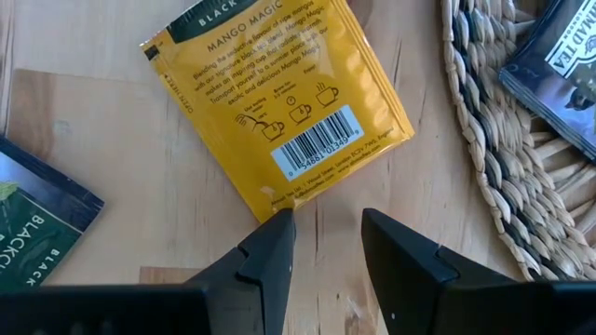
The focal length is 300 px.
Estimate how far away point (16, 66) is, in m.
0.090
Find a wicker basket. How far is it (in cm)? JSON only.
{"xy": [507, 159], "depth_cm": 11.1}
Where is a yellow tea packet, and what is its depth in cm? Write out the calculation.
Location: (277, 102)
Endpoints: (199, 134), (363, 33)
Apparent size = √((363 − 199)² + (134 − 33)²) = 193 px
Actual size ≈ 6.0 cm
Distance from the camera = focal length × actual size / apparent size = 300 × 6.0 / 193 = 9.3 cm
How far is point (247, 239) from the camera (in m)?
0.077
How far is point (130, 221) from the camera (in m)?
0.096
